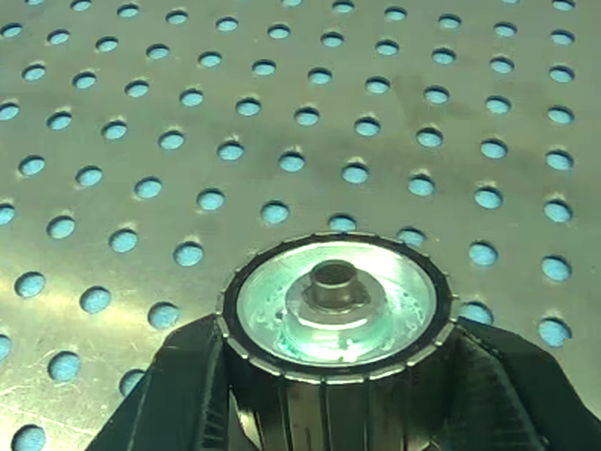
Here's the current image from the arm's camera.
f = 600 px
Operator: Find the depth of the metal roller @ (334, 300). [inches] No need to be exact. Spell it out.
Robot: Four inches.
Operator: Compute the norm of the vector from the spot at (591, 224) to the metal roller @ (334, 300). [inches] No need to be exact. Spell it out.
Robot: Three inches.
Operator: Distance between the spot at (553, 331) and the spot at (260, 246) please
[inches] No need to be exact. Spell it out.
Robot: Three inches.
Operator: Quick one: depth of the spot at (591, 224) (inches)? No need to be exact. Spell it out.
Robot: Six inches.
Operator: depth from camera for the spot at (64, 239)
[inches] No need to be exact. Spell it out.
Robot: Six inches.
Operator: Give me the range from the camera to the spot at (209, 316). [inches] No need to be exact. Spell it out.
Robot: Four inches.
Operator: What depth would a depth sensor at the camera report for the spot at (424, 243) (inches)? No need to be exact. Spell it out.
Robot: Six inches.
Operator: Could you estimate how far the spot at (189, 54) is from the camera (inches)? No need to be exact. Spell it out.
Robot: Seven inches.
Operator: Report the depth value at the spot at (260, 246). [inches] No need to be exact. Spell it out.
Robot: Six inches.
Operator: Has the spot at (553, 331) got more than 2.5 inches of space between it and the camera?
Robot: Yes.
